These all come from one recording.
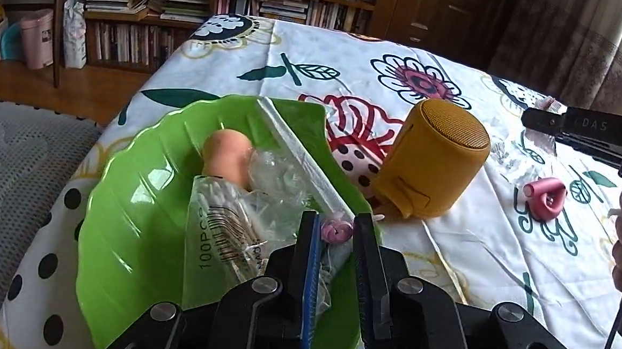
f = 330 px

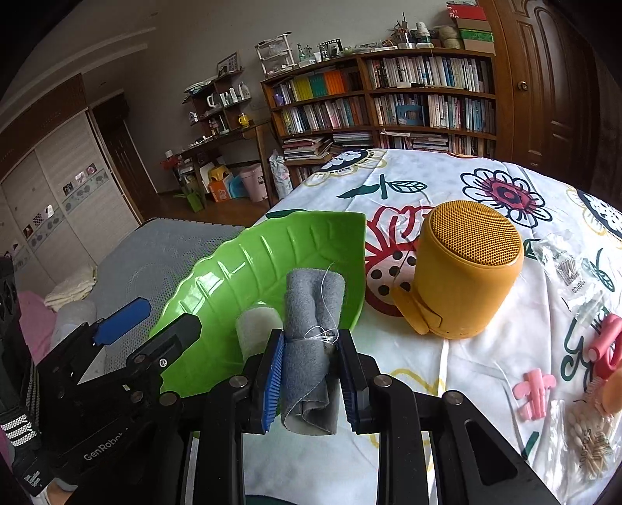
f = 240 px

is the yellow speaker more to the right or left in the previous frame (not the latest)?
Right.
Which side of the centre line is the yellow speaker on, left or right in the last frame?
Right.
